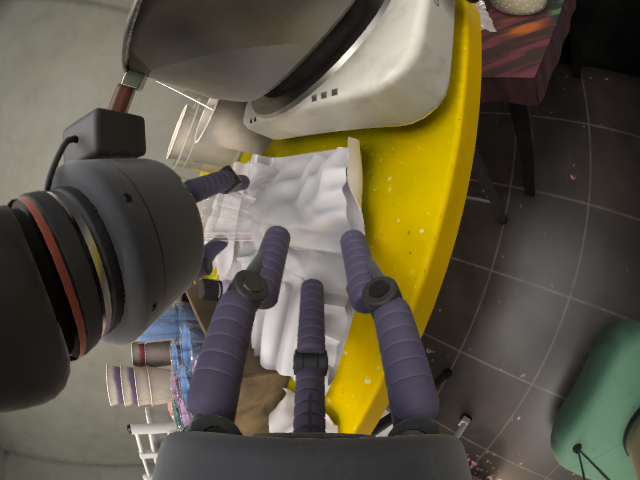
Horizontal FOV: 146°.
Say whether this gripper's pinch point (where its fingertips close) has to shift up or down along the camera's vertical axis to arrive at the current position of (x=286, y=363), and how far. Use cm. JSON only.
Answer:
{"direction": "down", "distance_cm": 7.4}

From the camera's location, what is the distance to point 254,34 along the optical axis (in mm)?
90

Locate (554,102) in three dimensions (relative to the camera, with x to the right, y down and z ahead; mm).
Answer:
(862, -506, 528)

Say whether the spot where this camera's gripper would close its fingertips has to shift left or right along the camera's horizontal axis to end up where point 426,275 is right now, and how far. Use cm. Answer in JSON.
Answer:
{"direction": "right", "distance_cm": 5.8}

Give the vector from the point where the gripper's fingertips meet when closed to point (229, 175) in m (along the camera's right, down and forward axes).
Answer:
(-0.056, -0.057, 0.023)

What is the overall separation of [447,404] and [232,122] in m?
1.026

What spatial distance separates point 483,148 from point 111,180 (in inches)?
40.55

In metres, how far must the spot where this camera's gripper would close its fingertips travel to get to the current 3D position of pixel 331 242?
0.028

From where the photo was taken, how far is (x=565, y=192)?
520 millimetres

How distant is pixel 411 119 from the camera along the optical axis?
0.118 metres

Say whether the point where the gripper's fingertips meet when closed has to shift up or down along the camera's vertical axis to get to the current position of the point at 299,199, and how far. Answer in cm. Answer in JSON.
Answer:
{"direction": "up", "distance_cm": 4.2}

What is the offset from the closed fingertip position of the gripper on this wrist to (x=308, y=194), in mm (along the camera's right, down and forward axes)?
(-5, -45, 35)

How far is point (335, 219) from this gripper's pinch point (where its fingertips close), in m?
0.031

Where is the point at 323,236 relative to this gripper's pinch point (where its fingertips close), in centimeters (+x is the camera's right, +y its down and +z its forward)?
(0.5, -1.7, 2.5)

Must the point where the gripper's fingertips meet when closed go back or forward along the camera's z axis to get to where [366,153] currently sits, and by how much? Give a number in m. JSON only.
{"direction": "forward", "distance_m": 0.030}

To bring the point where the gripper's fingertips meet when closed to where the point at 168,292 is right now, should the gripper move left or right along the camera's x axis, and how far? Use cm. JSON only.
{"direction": "left", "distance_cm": 6.0}

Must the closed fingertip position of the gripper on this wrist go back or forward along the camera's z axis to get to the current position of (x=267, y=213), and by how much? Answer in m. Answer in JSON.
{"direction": "forward", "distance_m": 0.039}

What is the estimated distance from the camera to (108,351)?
1.121 metres

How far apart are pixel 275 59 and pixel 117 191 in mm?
103

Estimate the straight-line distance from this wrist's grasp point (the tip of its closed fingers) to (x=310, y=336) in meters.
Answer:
0.035
